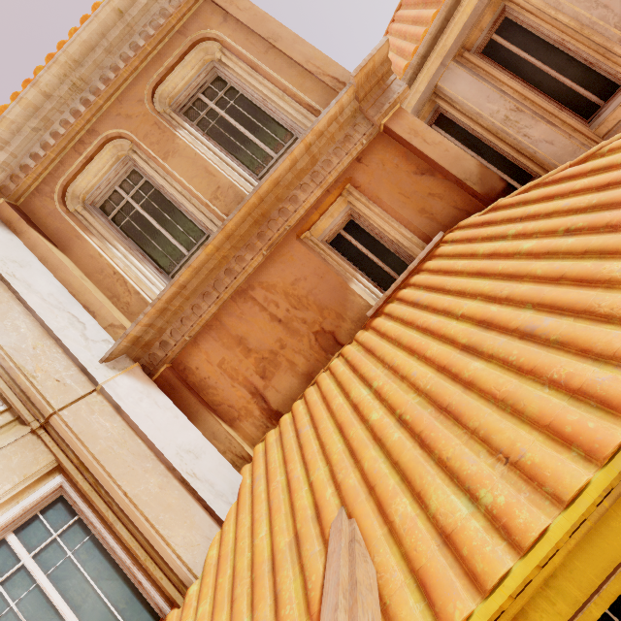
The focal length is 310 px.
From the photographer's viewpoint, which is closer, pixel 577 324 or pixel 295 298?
pixel 577 324

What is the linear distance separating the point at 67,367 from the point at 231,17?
19.8 feet

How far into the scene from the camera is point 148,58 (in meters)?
5.25

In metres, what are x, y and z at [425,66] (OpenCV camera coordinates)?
(2.17, -4.61, 5.87)

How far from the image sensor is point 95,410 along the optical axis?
3.92 metres

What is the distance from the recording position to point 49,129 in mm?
5148

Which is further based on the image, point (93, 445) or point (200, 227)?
point (200, 227)

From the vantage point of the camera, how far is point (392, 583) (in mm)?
1772

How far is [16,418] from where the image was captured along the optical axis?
3.70m

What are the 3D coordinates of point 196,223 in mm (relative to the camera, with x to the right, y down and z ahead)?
(-1939, -1477, 5281)

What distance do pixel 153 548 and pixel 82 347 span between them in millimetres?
2665

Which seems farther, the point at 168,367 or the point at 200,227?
the point at 200,227

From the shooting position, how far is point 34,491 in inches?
134

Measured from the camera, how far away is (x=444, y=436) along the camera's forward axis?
2.18 m

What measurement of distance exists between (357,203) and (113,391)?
436cm

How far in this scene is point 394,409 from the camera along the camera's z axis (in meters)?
2.77

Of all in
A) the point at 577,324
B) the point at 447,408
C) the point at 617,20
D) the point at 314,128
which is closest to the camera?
the point at 577,324

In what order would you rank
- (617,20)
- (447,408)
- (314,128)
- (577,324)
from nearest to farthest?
(577,324) → (447,408) → (314,128) → (617,20)

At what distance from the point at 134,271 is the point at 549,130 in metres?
7.47

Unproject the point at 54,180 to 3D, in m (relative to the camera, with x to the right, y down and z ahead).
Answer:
(-4.30, -2.18, 5.22)

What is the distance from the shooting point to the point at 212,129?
18.0 feet

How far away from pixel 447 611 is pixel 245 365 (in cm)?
356

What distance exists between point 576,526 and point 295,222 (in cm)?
426
